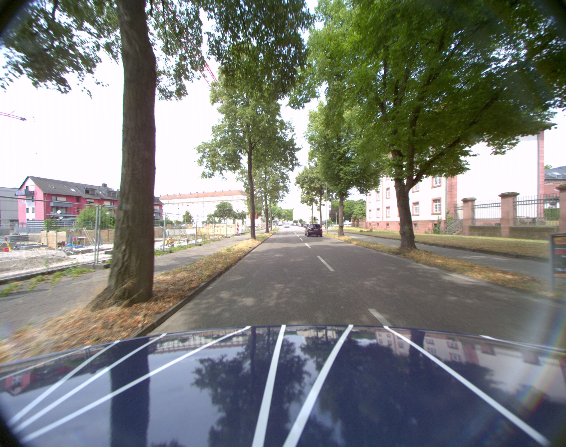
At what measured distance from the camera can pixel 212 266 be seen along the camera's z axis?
24.6ft

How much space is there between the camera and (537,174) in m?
21.3

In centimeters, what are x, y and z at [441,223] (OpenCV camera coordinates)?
(1831, -28, 2314)

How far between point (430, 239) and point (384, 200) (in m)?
22.7

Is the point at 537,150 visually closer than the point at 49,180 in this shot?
Yes

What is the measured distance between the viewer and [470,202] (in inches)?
767

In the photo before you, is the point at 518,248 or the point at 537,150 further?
the point at 537,150

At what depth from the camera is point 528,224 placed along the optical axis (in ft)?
57.1

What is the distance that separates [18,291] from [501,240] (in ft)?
78.9

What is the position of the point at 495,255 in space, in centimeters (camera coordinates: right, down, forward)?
(920, 131, 865)

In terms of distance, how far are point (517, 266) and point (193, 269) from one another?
1144 centimetres

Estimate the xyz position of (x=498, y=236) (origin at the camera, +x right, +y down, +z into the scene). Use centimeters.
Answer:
(1819, 93, 1687)

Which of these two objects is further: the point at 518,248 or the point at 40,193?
the point at 40,193

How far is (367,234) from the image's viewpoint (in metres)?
24.3

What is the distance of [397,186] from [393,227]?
27.0 m

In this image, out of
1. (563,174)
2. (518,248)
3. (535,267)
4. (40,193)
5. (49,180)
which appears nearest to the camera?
(535,267)

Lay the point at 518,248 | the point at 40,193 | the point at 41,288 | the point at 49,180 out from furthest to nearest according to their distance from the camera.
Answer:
the point at 49,180, the point at 40,193, the point at 518,248, the point at 41,288

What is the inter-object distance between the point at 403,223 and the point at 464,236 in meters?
14.3

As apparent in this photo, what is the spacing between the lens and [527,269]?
6523 millimetres

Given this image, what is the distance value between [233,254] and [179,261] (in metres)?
2.61

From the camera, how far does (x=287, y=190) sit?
2993 centimetres

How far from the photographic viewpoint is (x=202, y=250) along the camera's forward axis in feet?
38.5

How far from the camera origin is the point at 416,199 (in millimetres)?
27507
